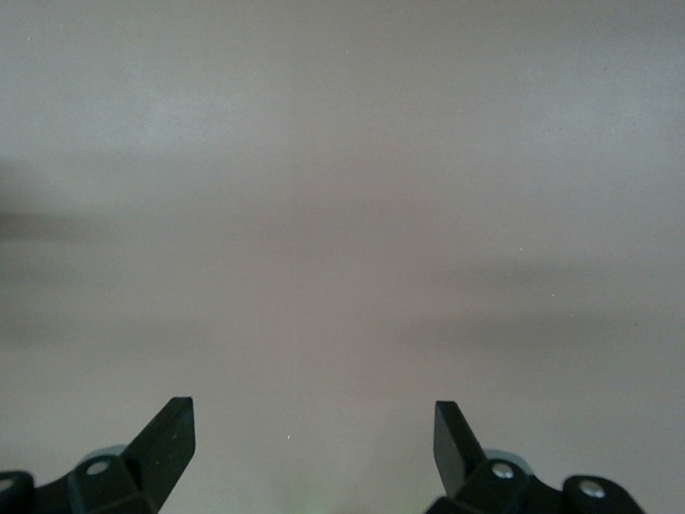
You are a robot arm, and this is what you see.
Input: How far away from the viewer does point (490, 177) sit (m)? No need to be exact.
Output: 0.53 m
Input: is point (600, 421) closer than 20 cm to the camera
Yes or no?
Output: no
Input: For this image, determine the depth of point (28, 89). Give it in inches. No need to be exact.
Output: 20 in
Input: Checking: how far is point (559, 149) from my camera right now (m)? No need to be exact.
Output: 0.52 m
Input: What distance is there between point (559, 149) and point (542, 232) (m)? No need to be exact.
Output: 0.11 m
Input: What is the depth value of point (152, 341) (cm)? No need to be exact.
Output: 58 cm
